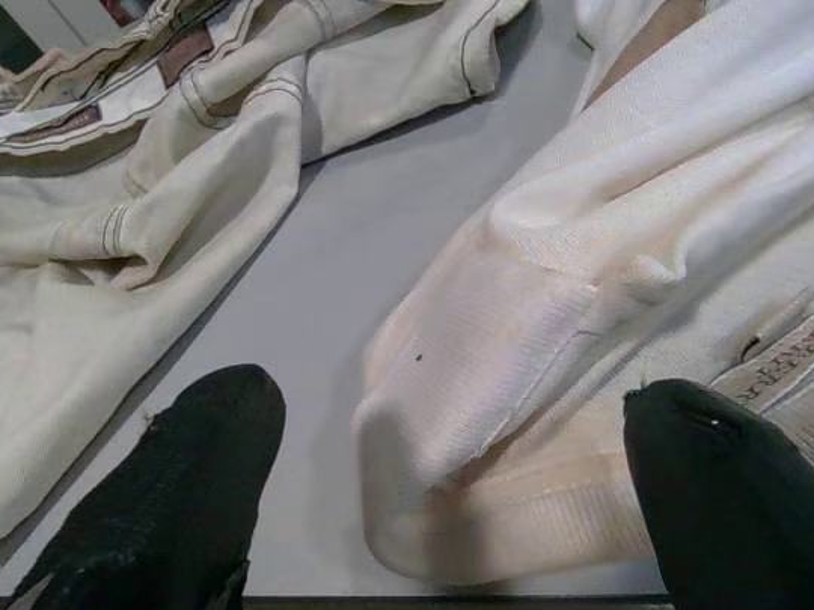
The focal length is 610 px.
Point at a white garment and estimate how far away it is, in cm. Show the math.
Location: (710, 192)
Edge pixels: (509, 183), (731, 364)
Apparent size = sqrt((731 - 509)^2 + (364 - 183)^2) = 286 px
True size ≈ 6.4 cm
Distance from the camera = focal length * true size / apparent size = 610 * 6.4 / 286 = 13.7 cm
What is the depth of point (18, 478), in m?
0.238
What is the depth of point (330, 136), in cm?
32.7
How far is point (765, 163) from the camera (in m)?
0.124
